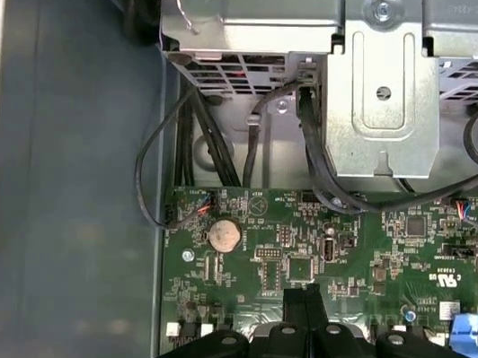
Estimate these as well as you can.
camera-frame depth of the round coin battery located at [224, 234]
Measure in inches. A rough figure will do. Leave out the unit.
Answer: 9
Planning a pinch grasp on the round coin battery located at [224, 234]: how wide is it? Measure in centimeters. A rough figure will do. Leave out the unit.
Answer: 2
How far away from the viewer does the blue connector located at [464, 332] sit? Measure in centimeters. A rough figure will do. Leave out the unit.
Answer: 22
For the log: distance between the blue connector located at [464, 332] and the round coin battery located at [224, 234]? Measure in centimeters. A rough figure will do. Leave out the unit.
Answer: 16
